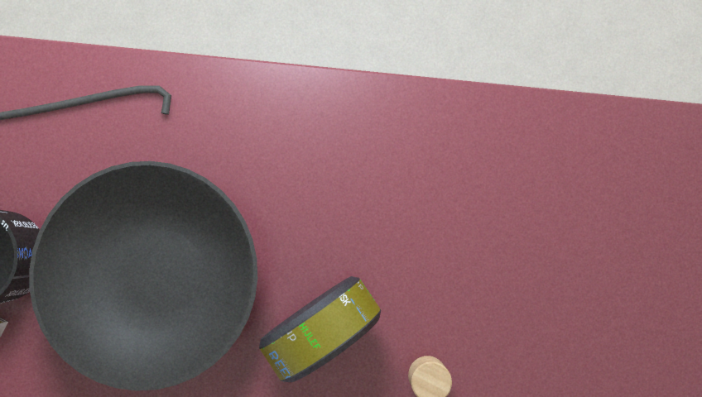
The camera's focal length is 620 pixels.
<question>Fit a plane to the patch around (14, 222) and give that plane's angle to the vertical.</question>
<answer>1 degree.</answer>
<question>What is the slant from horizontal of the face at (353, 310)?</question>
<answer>41 degrees.</answer>
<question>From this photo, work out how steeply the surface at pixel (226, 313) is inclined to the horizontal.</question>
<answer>41 degrees.</answer>
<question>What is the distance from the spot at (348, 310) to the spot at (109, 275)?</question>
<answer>19.8 centimetres.</answer>
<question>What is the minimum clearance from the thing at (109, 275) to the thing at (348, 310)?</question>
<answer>1.4 centimetres.</answer>
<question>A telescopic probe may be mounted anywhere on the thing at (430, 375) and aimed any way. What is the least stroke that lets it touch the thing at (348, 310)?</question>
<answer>4.8 centimetres.</answer>
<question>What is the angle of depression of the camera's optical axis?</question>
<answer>86 degrees.</answer>
